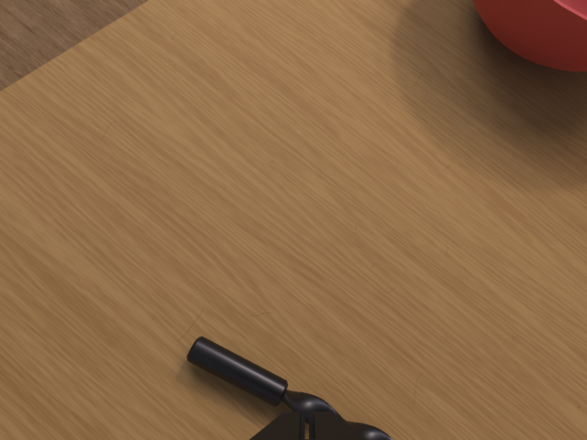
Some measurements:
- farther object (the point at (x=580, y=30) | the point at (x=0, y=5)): the point at (x=0, y=5)
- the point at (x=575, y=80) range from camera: 30.6 cm
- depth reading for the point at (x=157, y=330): 20.1 cm
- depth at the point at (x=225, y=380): 19.0 cm
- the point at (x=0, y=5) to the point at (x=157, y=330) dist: 152.0 cm
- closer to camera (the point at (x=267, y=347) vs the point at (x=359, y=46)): the point at (x=267, y=347)
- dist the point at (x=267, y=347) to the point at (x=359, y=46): 21.2 cm
